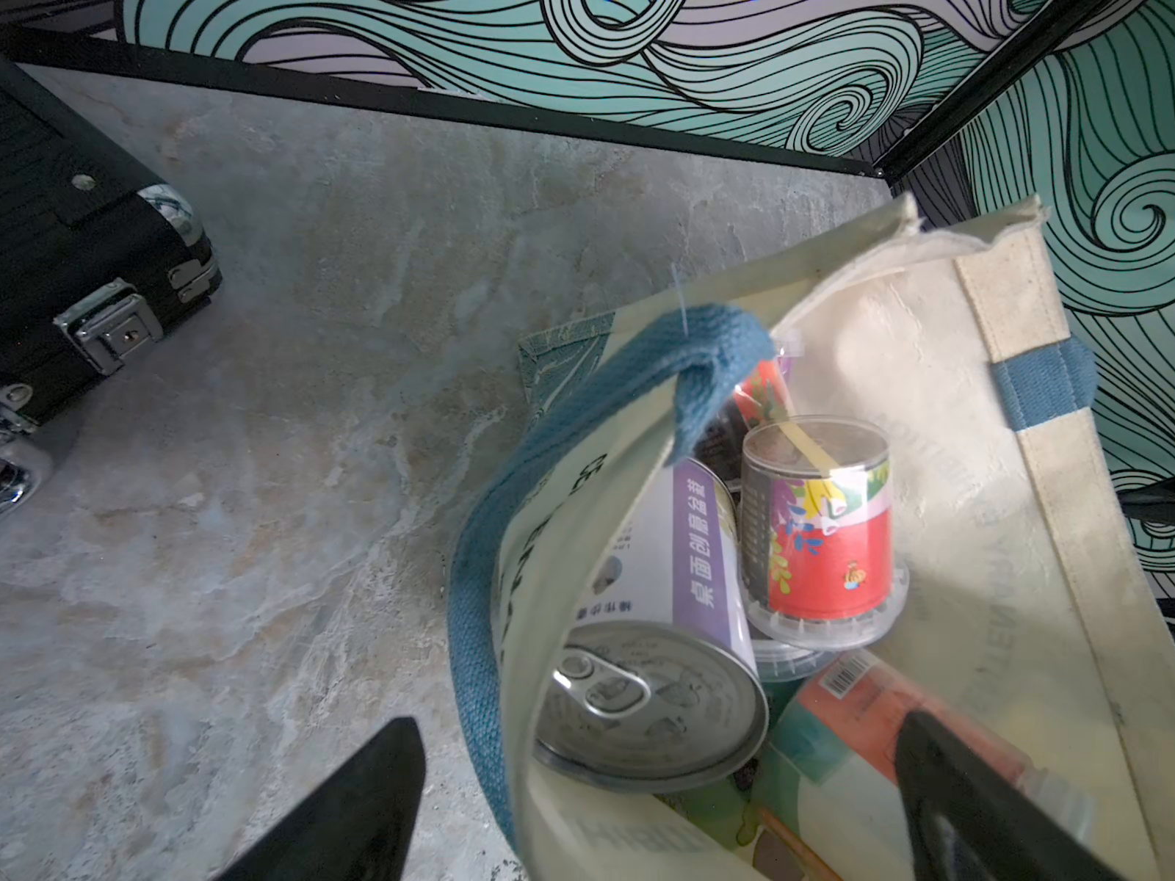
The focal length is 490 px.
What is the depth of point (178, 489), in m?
0.220
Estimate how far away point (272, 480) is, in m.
0.238
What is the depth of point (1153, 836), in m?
0.215
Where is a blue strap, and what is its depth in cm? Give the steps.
Position in the image: (1047, 380)
Edges: (1036, 348), (1060, 415)
Size in pixels = √((1060 - 1036)² + (415 - 348)²) = 71 px
Actual size ≈ 4.1 cm
Depth = focal length · actual size / size in pixels = 490 · 4.1 / 71 = 28.3 cm
